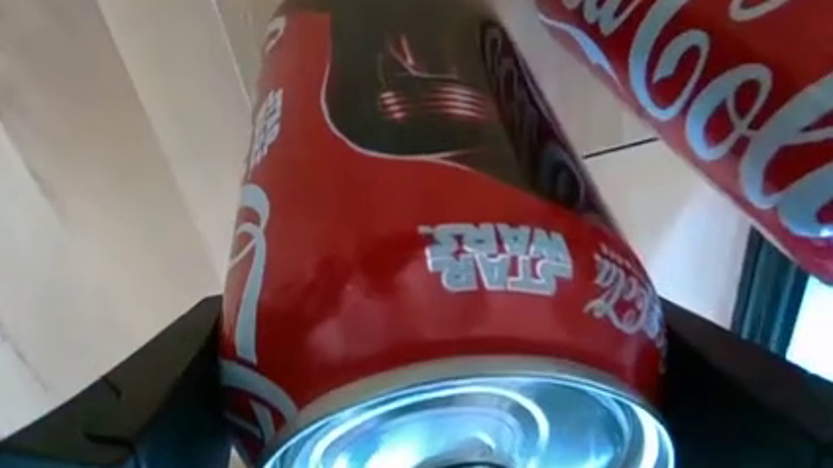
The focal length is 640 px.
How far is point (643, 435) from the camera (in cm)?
8.0
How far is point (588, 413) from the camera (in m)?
0.079
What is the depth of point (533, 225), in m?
0.079
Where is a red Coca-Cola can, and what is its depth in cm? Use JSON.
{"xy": [765, 0], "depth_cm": 8.8}
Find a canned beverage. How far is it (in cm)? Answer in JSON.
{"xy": [443, 317], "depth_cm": 7.1}
